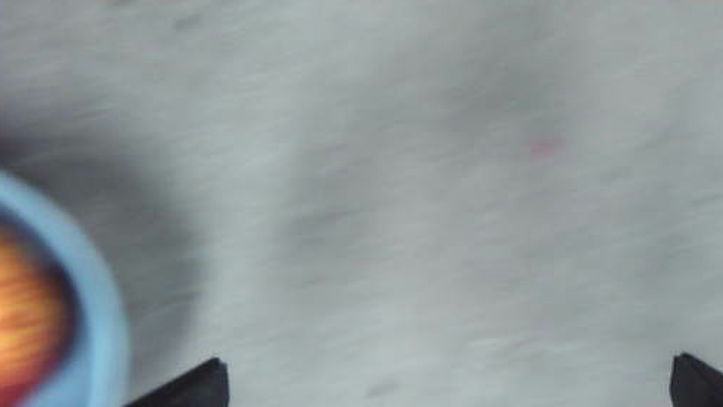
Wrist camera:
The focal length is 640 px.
**How far ahead of your fingertips is the bowl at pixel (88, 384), counting only the way the gripper faces? Use centimeters.**
7.9 cm.

**Camera view: the bowl left or right of the gripper?**
Left.

